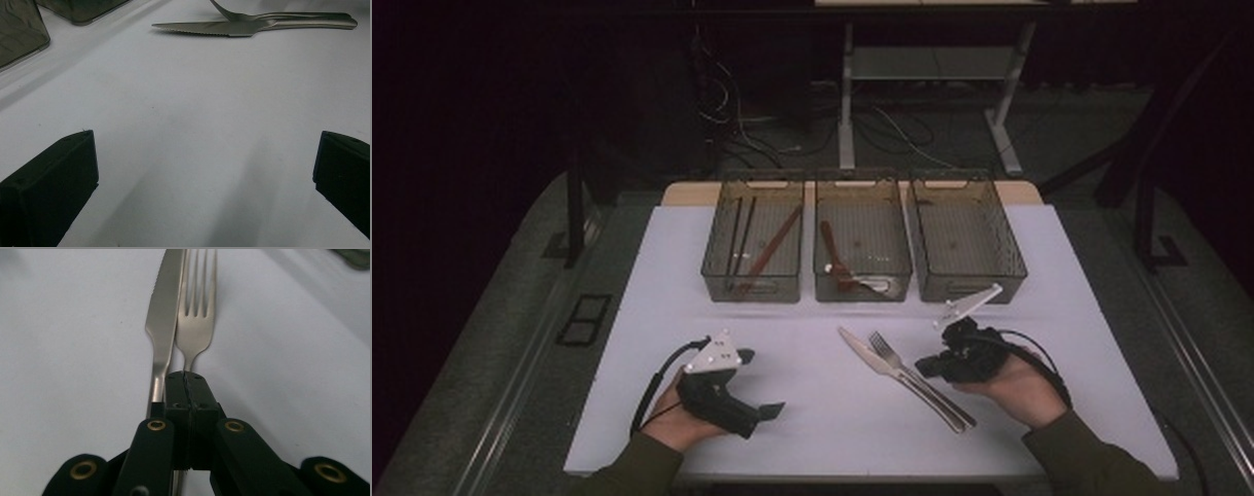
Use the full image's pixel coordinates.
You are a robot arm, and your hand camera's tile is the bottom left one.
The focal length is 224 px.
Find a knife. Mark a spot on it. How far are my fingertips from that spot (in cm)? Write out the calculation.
Where the fingertips would meet: at (177, 385), depth ≈ 11.2 cm
Knife: at (163, 326), depth ≈ 14.6 cm
Ahead = object depth − fingertip depth = 14.6 − 11.2 = 3.4 cm
Right of the fingertips ≈ -0.6 cm
Down from the fingertips ≈ -3.6 cm
Total distance = √(ahead² + right² + down²) = √(3.4² + (-0.6)² + (-3.6)²) = 5.0 cm
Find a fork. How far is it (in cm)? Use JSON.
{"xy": [195, 326], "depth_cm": 14.3}
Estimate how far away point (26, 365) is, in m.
0.158
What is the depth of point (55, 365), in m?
0.154
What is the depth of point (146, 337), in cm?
14.9
